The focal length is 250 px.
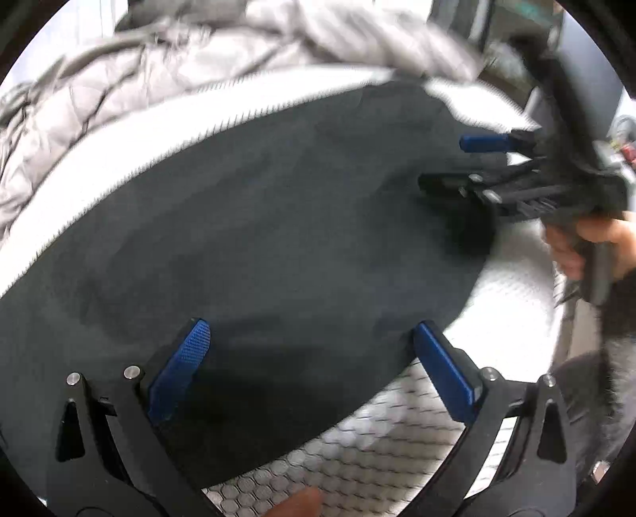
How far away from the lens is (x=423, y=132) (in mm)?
242

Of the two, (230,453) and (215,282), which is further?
(215,282)

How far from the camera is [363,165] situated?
20.1cm

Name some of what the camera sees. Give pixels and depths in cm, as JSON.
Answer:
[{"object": "bed", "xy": [398, 449], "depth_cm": 8.9}]

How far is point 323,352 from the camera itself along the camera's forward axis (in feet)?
0.389

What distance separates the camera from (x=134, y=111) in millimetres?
339

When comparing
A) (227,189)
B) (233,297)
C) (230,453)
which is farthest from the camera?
(227,189)

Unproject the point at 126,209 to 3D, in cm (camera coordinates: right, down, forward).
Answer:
(-16.6, -3.8, 16.9)

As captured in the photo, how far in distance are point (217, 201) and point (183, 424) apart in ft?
0.503

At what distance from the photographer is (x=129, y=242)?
151mm

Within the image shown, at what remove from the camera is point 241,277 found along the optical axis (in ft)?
0.455

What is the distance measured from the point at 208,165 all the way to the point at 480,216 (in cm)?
24.2

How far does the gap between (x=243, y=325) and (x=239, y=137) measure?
18.4 cm

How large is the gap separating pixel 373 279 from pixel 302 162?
12.0 centimetres

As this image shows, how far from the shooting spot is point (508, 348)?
110 mm

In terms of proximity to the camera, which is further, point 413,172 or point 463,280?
point 413,172

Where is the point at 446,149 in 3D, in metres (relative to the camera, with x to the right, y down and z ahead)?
(0.153, -0.116, 0.228)

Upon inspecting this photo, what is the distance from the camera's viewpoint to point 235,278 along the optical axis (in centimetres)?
13.8
